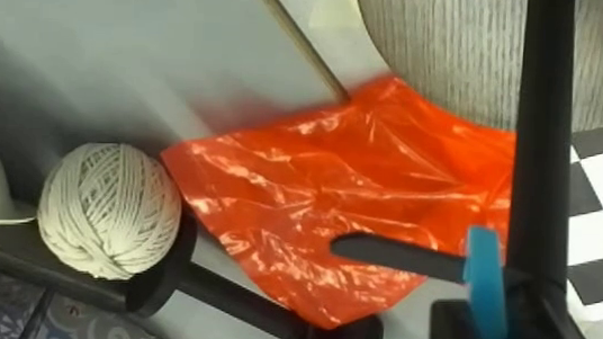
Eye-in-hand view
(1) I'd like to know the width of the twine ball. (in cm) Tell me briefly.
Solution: Approximately 7.6 centimeters.
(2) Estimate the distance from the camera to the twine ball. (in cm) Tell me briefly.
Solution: 45.1 centimeters or so.
